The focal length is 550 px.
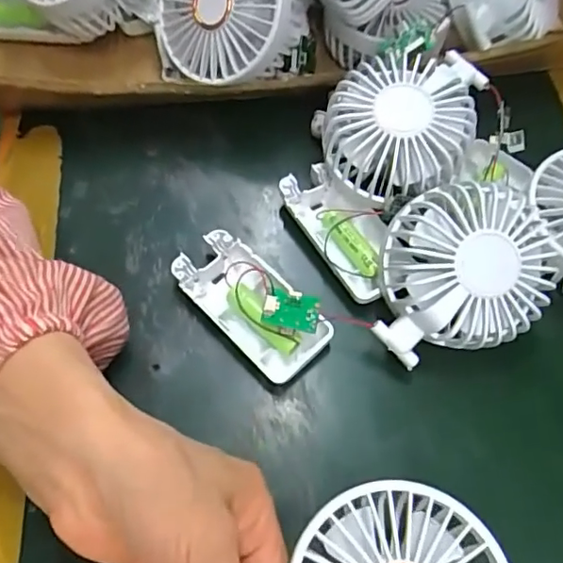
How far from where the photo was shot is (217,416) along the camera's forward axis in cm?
28.6

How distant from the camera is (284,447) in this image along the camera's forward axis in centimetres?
28.3

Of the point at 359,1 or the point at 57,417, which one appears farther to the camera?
the point at 359,1

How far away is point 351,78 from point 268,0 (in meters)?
0.064

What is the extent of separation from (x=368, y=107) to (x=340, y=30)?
0.301 feet

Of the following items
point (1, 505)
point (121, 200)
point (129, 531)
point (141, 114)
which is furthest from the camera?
point (141, 114)

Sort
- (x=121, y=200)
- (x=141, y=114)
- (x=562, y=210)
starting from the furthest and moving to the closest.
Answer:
(x=141, y=114)
(x=121, y=200)
(x=562, y=210)

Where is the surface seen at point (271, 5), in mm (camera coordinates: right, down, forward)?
(-6, -157, 314)

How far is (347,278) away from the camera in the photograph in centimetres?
30.9

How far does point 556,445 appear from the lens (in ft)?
0.955

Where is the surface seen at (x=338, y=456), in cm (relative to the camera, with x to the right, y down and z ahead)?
(2.9, 9.1, 28.5)

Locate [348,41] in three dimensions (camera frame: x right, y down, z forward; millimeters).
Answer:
(46, -164, 375)

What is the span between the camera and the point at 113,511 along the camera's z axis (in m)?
0.197

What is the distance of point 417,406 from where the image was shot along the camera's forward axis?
29.9 centimetres

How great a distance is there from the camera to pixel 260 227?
34.2 cm

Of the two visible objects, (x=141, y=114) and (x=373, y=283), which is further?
(x=141, y=114)

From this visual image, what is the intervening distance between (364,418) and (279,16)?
0.231m

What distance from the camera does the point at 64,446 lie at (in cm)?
20.3

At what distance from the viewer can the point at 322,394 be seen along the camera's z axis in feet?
0.977

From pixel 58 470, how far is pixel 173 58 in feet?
0.848

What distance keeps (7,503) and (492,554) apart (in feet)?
0.724

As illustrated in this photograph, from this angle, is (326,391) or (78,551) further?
(326,391)

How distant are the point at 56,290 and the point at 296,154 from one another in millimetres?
189
